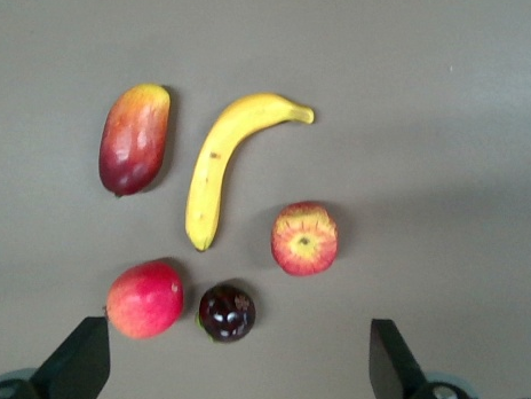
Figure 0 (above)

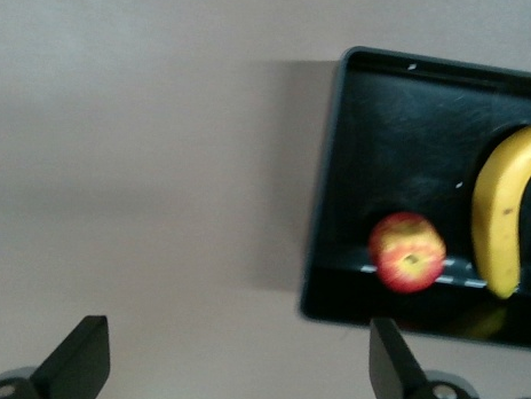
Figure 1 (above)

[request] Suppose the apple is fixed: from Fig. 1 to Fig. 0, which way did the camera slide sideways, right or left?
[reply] Right.
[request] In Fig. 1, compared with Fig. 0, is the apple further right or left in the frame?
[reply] Right.
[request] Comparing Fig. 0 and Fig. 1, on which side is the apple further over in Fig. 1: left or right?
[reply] Right.
